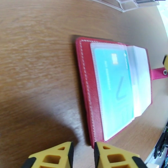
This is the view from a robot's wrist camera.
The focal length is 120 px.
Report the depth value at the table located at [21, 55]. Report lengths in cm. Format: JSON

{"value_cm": 6.8}

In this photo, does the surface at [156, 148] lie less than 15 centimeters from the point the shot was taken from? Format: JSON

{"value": false}

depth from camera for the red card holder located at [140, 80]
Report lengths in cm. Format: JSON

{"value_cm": 15.0}

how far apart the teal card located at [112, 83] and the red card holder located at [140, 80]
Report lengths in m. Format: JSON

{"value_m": 0.065}

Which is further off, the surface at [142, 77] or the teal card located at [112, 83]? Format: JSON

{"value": "surface at [142, 77]"}

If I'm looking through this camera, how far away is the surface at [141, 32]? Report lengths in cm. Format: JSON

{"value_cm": 18.2}

